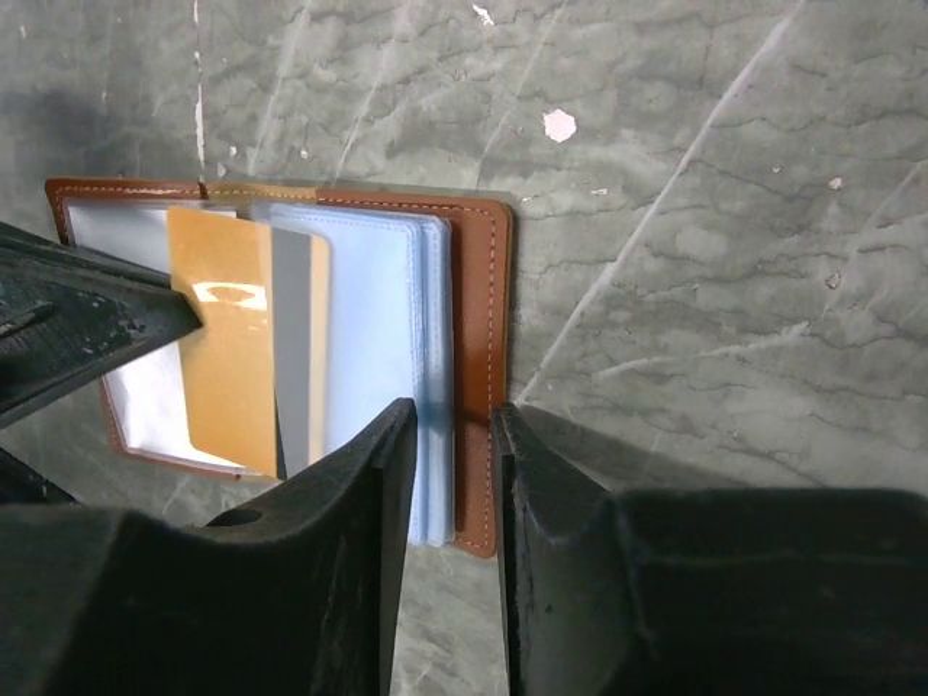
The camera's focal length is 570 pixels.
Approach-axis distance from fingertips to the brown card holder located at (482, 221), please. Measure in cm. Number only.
2.8
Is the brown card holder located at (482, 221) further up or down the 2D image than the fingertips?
up
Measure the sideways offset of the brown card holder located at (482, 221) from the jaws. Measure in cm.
right: 0.5
